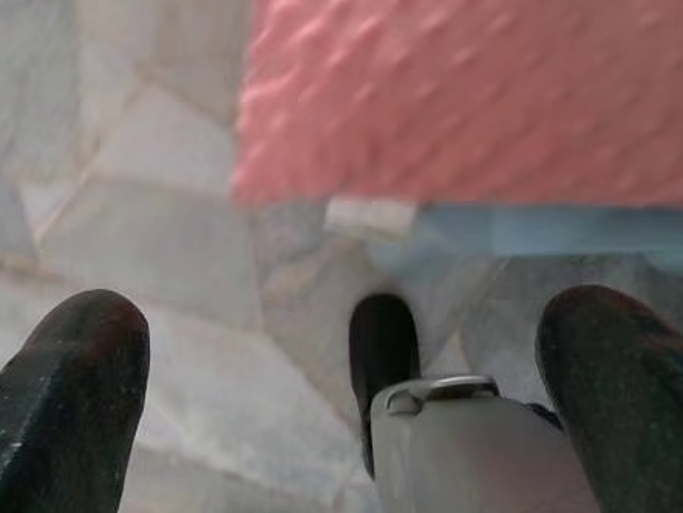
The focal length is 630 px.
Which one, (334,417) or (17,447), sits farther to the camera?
(334,417)

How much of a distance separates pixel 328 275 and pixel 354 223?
0.34 metres

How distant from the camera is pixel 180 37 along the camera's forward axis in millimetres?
661

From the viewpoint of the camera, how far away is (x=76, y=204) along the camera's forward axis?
2.212 ft

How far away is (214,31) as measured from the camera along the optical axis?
658 millimetres

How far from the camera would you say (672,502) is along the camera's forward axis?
0.07 meters

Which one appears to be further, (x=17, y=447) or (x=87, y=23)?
(x=87, y=23)

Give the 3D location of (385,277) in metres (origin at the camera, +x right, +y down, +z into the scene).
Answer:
(0.046, 0.023, 0.668)

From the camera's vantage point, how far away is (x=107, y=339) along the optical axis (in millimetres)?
81

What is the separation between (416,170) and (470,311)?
0.42m

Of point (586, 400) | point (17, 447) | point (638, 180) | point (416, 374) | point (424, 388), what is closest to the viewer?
point (17, 447)

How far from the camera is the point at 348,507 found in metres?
0.67

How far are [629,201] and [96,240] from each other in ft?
1.84

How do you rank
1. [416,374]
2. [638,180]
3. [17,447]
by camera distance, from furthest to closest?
1. [416,374]
2. [638,180]
3. [17,447]

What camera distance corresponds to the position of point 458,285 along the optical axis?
0.67 meters

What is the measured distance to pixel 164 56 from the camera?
662mm

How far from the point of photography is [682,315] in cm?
67.0

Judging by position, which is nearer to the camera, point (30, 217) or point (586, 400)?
point (586, 400)

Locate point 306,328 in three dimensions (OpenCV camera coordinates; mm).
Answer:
(-38, 78, 670)

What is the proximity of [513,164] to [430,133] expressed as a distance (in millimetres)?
38

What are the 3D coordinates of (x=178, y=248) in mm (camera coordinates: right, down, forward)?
(-177, -9, 671)

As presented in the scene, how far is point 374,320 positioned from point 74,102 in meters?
0.40

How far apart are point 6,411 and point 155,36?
0.67m
